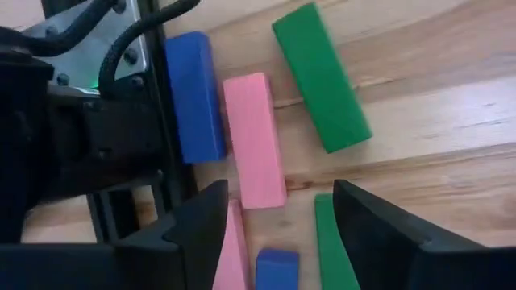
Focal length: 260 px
If the green block at [321, 76] rolls and bumps the blue block at [193, 97], does the blue block at [193, 97] get pushed left or right as the camera sees it?
left
In a pixel editor, which arrow, left or right, would you hold to drag a marker placed on the blue block at [193, 97] over to the green block at [321, 76]?
right
